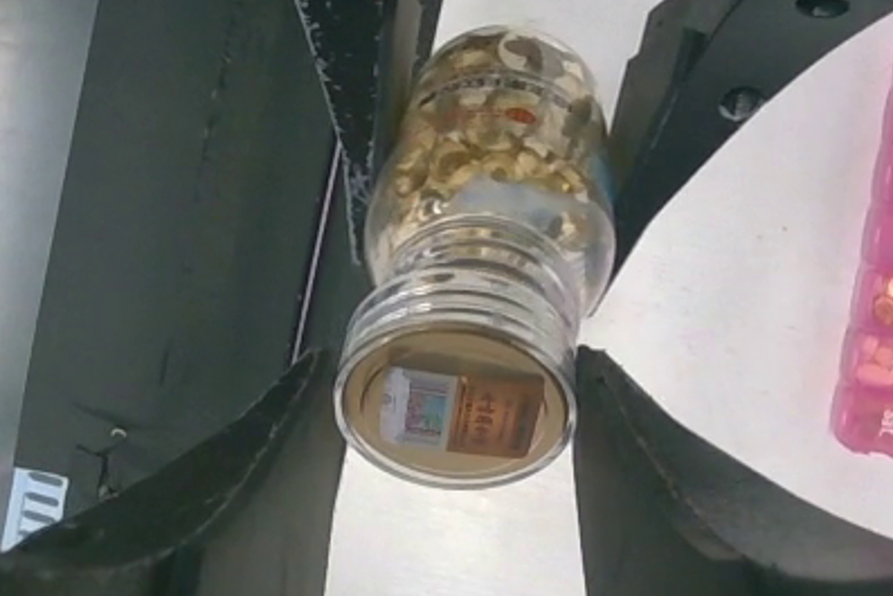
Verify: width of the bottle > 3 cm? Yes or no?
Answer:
Yes
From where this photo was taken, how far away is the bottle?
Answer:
About 16.3 cm
